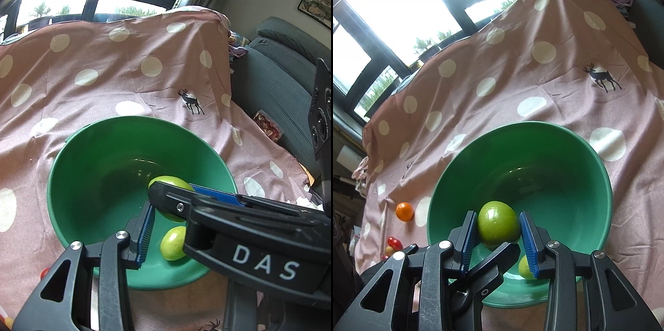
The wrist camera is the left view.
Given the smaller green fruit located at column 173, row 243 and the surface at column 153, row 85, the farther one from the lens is the surface at column 153, row 85.
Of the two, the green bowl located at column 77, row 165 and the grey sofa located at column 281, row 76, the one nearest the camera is the green bowl.
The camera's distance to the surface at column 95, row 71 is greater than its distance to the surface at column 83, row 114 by 6 cm.
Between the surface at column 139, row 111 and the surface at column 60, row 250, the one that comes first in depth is the surface at column 60, row 250.
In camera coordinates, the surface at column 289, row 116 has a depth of 44 cm.
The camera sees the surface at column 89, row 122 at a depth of 28 cm.
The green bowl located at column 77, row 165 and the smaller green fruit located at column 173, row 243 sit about 14 cm from each other.
